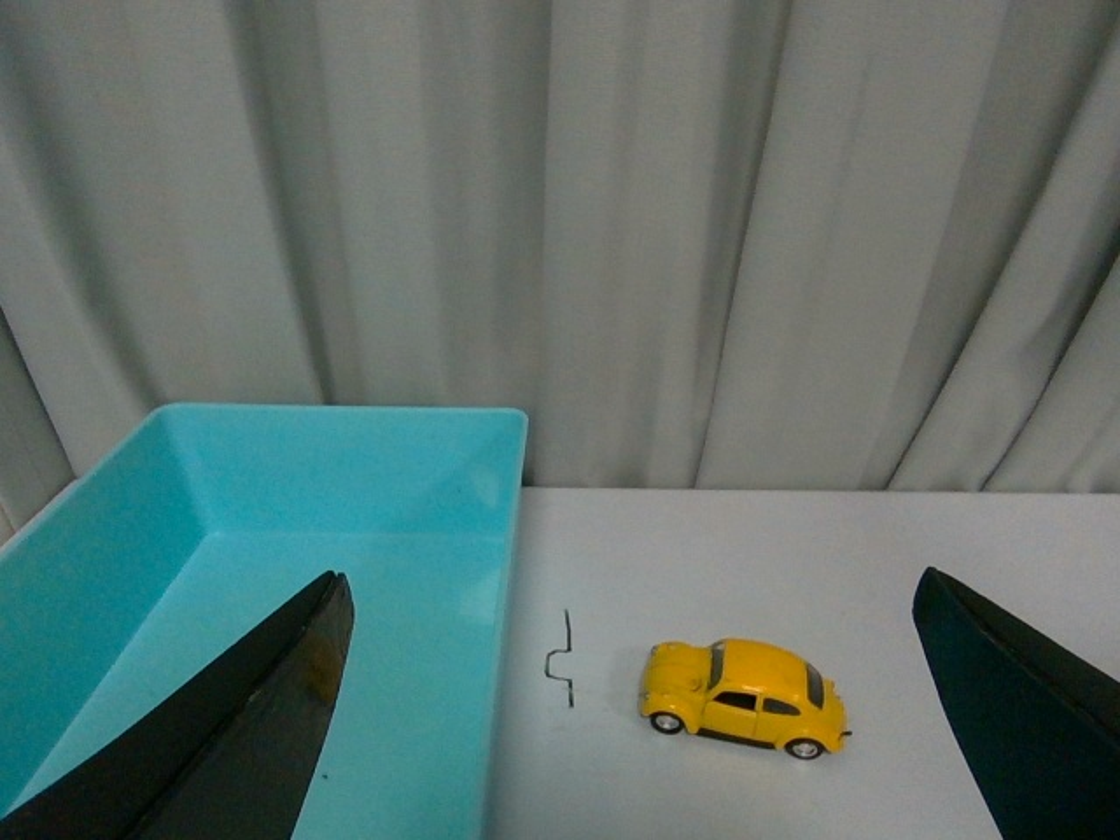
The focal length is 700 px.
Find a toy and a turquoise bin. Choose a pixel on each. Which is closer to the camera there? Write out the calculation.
Toy: at (737, 690), depth: about 34.7 cm
Turquoise bin: at (223, 506), depth: about 48.5 cm
Comparison: 34.7 < 48.5
Closer: toy
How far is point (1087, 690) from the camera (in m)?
0.074
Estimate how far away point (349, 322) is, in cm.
47.8
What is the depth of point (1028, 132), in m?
0.415
